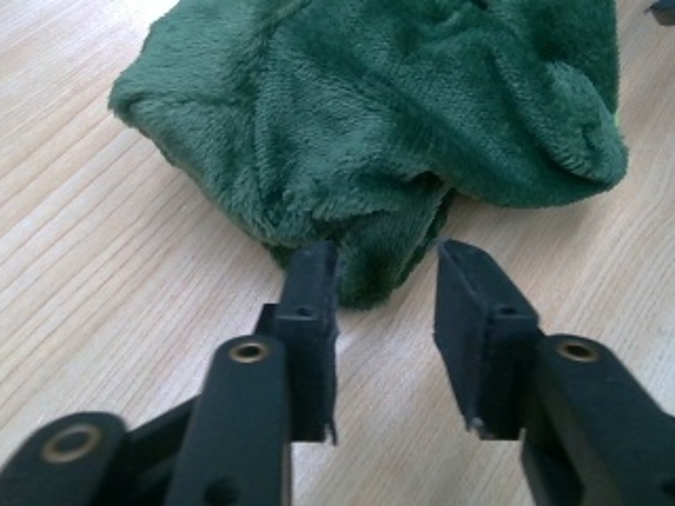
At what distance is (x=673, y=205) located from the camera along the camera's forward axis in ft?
0.53

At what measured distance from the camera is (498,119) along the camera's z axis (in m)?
0.12

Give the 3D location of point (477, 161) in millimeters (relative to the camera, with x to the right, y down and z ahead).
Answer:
(38, -25, 124)

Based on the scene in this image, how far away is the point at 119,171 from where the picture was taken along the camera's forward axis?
0.17 m

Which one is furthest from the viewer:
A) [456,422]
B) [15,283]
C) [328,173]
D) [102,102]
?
[102,102]

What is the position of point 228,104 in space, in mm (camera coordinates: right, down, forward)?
(-30, -40, 124)

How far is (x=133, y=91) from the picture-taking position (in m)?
0.13

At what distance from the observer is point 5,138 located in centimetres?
18.2

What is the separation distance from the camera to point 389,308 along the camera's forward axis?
5.85 inches

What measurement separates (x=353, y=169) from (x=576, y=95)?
6.8 cm

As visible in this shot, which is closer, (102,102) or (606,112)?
(606,112)

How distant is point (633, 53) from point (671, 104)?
29 millimetres

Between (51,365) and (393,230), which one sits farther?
(51,365)

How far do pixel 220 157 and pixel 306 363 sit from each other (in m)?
0.07

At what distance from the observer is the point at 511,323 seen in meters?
0.07

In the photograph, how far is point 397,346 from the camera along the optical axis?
143 millimetres

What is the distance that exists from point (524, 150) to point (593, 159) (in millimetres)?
20

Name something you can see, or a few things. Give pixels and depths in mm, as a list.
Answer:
- green fleece [374, 135]: 118 mm
